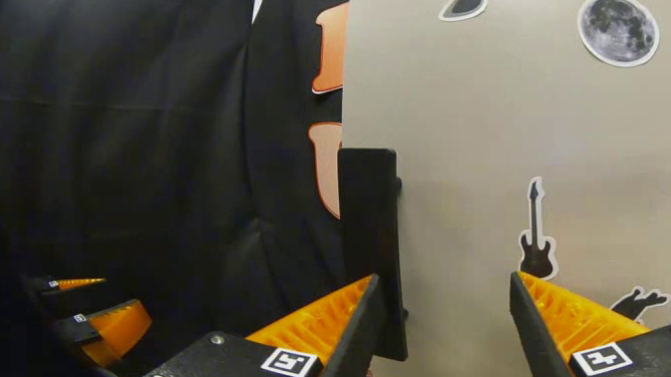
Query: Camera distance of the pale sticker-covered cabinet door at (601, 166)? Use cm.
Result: In camera coordinates, the pale sticker-covered cabinet door at (601, 166) has a depth of 12.9 centimetres.
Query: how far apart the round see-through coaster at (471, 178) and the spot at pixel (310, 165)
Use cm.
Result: This image doesn't seem to have a round see-through coaster in it.
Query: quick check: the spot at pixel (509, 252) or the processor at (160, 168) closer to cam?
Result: I don't see the processor anywhere in the frame.
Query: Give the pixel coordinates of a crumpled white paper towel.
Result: The camera can't see the crumpled white paper towel from here.
